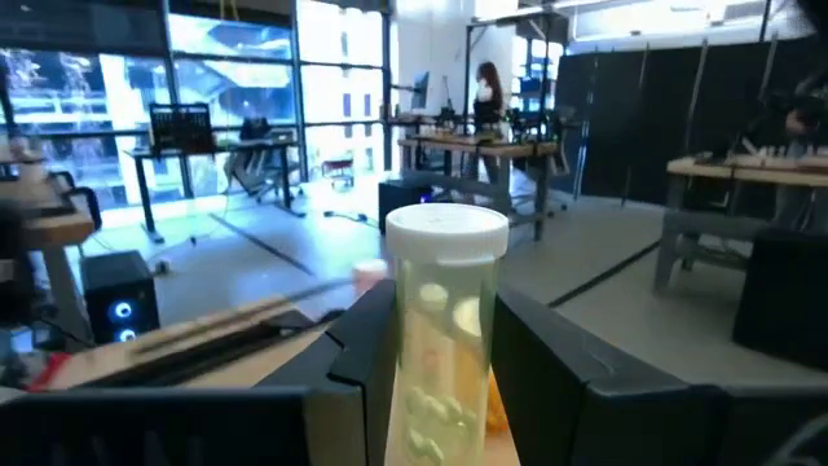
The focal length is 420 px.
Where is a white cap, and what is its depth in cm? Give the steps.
Position in the image: (437, 233)
Endpoints: (387, 234), (507, 234)
Size in the image = 507 - 387 = 120 px
True size: about 2.6 cm
Distance from the camera = focal length * true size / size in the image = 420 * 2.6 / 120 = 9.1 cm
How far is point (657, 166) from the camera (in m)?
3.92
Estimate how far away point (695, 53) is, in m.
3.63
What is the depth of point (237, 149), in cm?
398.7
